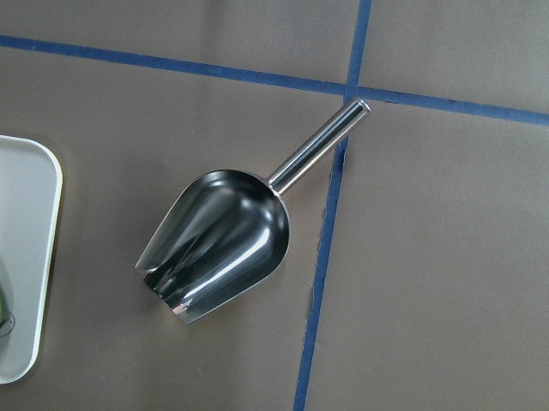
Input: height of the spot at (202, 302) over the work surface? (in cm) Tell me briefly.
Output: The spot at (202, 302) is 2.2 centimetres above the work surface.
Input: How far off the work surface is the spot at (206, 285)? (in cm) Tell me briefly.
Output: Measured up from the work surface, the spot at (206, 285) is at 2.5 centimetres.
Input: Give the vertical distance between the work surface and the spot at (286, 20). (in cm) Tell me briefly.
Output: Measured up from the work surface, the spot at (286, 20) is at 0.0 centimetres.
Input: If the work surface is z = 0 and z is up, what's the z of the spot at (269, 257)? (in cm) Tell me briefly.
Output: Relative to the work surface, the height of the spot at (269, 257) is 3.1 centimetres.
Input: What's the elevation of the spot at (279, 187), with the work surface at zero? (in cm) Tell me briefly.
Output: Measured up from the work surface, the spot at (279, 187) is at 4.4 centimetres.
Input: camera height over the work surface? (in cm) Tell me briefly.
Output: The camera is 35.6 centimetres above the work surface.
